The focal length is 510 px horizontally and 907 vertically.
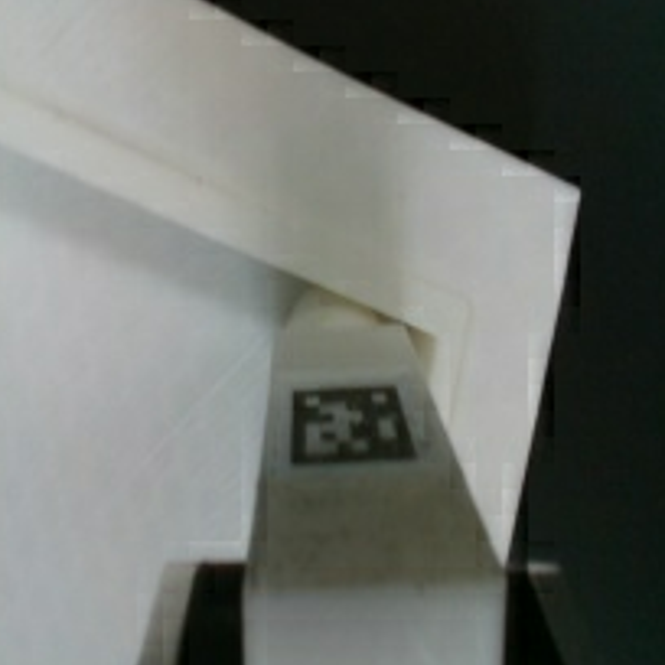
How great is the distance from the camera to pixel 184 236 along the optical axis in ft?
0.468

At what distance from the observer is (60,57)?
0.363ft

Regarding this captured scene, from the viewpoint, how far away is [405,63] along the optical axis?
5.51 inches

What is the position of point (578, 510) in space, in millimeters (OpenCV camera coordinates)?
(77, 31, 163)

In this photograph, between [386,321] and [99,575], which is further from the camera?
[99,575]

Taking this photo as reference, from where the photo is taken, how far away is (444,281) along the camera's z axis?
0.123 meters

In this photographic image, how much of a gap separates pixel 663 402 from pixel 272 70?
131mm

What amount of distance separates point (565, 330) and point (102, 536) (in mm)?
142

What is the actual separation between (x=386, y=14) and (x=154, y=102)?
0.204 ft

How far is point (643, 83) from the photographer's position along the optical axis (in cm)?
14.5

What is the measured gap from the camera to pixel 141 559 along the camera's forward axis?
6.17 inches

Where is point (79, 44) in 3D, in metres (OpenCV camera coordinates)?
(-0.054, -0.035, 0.110)

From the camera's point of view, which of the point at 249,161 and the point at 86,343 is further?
the point at 86,343

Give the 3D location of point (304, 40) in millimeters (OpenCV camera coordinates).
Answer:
(-7, -44, 137)

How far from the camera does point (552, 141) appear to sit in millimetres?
146

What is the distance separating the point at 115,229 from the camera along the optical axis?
141mm

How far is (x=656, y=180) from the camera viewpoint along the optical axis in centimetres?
14.9

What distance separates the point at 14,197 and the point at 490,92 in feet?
0.428

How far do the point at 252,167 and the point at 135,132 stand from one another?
2.6 cm

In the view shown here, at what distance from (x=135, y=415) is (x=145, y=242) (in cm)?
2.9

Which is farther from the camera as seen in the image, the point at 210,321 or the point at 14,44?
the point at 210,321
